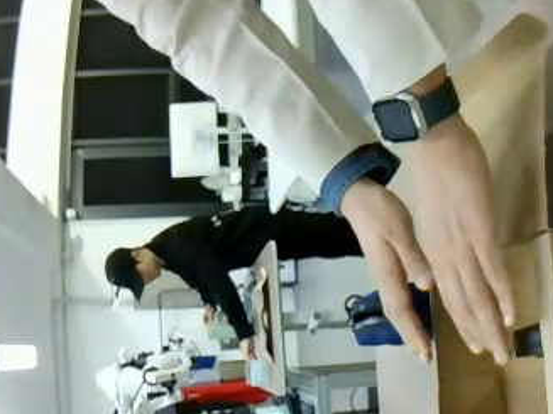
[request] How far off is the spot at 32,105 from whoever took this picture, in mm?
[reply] 6022 mm
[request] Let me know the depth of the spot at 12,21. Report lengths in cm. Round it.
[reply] 626 cm
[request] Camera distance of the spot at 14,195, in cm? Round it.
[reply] 448 cm
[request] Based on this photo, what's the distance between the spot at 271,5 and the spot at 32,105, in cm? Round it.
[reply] 456 cm
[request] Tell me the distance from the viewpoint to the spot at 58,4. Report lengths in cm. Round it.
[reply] 636 cm
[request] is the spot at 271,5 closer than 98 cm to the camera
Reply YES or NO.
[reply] NO
